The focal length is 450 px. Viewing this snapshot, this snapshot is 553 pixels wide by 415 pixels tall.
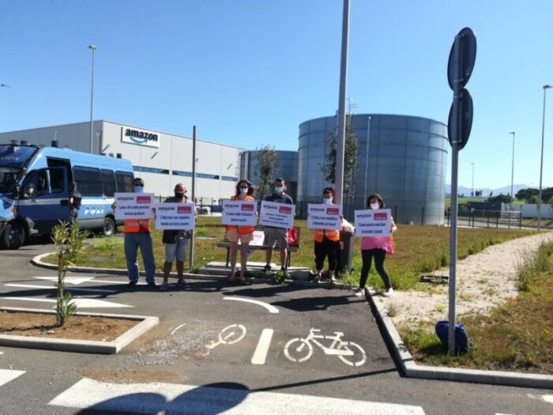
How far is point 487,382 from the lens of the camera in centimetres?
452

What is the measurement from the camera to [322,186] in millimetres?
47719

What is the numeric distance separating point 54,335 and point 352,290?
5165mm

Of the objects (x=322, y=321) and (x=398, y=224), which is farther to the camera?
(x=398, y=224)

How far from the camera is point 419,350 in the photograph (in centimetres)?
517

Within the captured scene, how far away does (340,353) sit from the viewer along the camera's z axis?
5191 mm

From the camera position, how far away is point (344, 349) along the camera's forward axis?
533cm

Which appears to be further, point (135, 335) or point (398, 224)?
point (398, 224)

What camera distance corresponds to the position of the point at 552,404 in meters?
4.05

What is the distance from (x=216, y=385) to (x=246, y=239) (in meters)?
4.70

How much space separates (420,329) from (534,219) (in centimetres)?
6957

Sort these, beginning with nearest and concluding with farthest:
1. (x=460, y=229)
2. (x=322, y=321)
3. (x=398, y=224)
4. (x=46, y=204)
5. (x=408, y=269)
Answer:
(x=322, y=321) < (x=408, y=269) < (x=46, y=204) < (x=460, y=229) < (x=398, y=224)

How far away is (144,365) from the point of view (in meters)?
4.66

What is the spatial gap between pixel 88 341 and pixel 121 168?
15.8m

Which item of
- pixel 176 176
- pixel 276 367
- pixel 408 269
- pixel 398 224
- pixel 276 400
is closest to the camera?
pixel 276 400

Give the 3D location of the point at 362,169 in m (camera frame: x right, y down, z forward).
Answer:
(8.70, -3.85, 45.31)

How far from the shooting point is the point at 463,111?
16.2 feet

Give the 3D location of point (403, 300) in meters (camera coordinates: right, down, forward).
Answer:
(2.17, 1.60, 7.64)

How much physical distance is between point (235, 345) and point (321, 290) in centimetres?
343

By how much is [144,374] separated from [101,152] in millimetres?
44579

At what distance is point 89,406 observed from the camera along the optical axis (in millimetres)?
3715

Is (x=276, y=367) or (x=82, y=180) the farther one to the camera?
(x=82, y=180)

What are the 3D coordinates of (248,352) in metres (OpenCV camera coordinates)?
(-0.32, 1.66, 5.13)
